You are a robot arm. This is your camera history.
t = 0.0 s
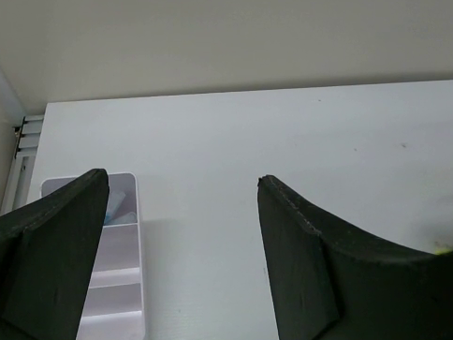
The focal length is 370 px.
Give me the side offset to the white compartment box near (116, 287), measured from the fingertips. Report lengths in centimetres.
left: 6.9 cm
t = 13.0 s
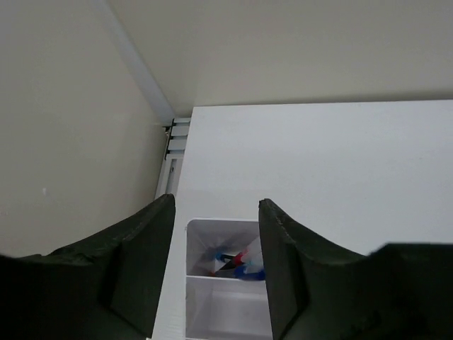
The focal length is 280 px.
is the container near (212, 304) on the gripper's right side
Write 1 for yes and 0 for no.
0
